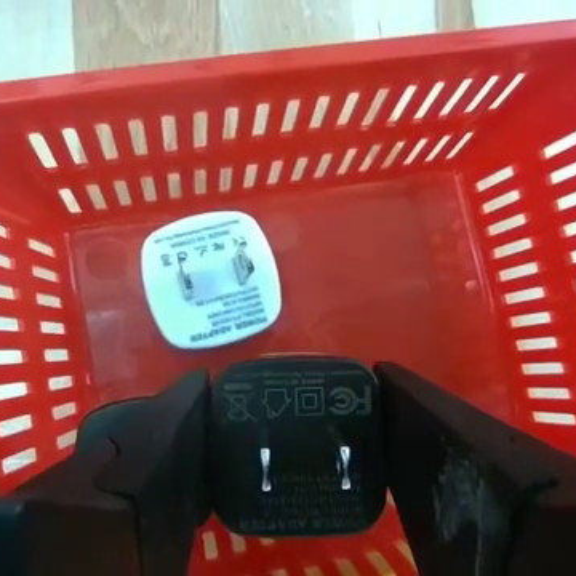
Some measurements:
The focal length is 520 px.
What is the distance between the camera and the black power adapter at x=296, y=420? No need to be exact.
Answer:
Roughly 92 millimetres.
What is the distance between the camera and the white power adapter at x=210, y=288? No need to be exact.
Answer:
Roughly 116 millimetres.
What is the distance between the camera and the red basket? No need to be exact.
Answer:
Roughly 147 millimetres.
Measure how far the black power adapter at x=296, y=420 and the red basket at x=535, y=320 are from each other. No need to be exact.
Answer:
Roughly 93 millimetres.
In the real world, how wide is the white power adapter at x=210, y=288? No need to be exact.
Answer:
Roughly 30 millimetres.
